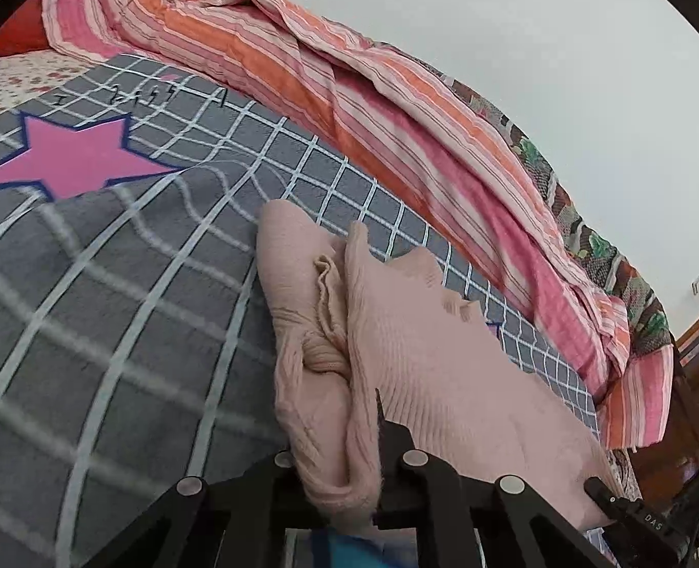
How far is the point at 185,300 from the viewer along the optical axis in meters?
0.138

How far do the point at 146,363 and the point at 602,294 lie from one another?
0.783m

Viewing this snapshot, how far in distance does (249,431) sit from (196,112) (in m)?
0.312

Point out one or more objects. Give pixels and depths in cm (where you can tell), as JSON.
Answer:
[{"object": "grey checked blanket", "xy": [96, 320], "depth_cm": 9.8}, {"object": "knit", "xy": [404, 350]}, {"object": "pink star", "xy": [70, 158]}]

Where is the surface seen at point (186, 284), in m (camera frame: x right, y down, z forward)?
(-0.083, -0.001, 0.145)

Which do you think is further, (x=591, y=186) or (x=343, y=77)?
(x=591, y=186)

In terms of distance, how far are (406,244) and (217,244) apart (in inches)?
8.70

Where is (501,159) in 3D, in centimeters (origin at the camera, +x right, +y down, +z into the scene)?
(23.5, -20.0, 42.4)

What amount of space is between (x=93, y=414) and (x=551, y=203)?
2.313ft

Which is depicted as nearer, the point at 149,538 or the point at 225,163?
the point at 149,538

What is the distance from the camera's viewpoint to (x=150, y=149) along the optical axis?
0.669 ft

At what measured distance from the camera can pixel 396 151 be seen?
0.401m

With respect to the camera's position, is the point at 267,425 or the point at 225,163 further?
the point at 225,163

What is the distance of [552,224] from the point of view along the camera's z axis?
0.510 m

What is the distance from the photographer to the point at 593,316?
0.485 meters

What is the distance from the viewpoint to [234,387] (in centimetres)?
12.3

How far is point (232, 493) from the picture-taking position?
2.36 inches

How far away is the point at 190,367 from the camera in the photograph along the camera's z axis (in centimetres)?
11.6
